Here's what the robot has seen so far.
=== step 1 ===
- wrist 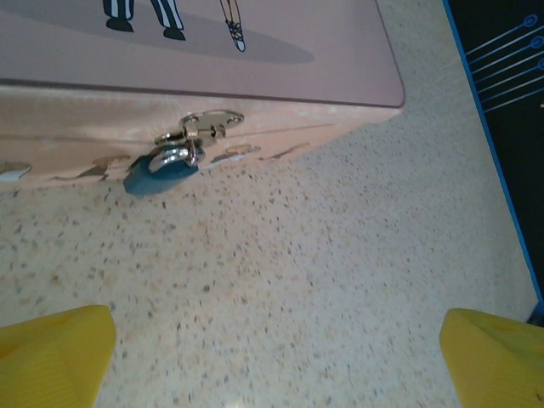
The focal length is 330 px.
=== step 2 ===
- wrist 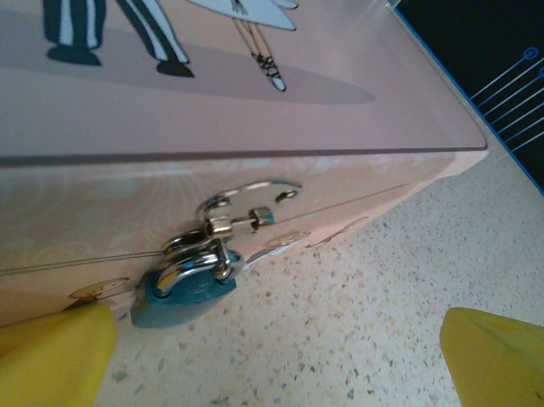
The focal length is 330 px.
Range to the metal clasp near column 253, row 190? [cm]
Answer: 6.5 cm
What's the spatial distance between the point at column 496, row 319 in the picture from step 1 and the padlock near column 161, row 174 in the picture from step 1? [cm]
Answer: 11.7 cm
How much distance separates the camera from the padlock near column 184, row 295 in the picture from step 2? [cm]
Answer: 8.5 cm
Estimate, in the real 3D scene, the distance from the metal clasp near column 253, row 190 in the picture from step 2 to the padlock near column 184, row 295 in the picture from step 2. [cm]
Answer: 3.8 cm
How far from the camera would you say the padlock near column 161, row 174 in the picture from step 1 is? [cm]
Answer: 12.9 cm
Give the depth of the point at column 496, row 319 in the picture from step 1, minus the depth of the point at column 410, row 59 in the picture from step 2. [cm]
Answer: -4.8 cm
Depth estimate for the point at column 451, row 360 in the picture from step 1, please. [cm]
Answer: 8.8 cm
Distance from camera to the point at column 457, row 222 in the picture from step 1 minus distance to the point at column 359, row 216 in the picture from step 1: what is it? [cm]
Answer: 11.7 cm
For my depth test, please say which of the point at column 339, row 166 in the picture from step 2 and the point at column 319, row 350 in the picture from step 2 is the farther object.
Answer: The point at column 319, row 350 in the picture from step 2
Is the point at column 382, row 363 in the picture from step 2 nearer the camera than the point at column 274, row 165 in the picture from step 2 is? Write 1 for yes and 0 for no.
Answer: 0
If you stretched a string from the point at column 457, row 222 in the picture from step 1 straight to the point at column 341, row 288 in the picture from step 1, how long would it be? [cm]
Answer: 22.7 cm
